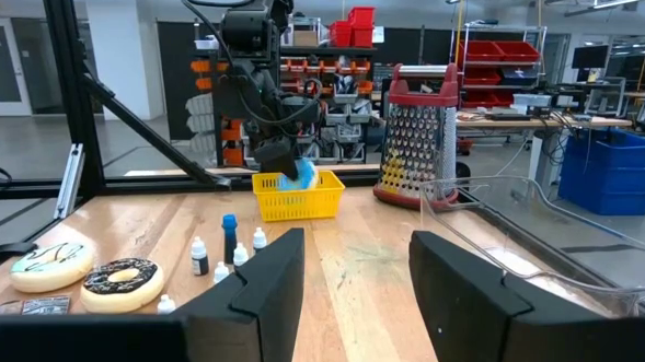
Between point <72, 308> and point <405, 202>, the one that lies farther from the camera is point <405, 202>.
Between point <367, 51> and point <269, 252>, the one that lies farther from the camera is point <367, 51>.
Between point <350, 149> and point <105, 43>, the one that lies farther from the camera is point <105, 43>.
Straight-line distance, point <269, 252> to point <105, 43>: 5319 mm.
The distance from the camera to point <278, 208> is 596 mm.
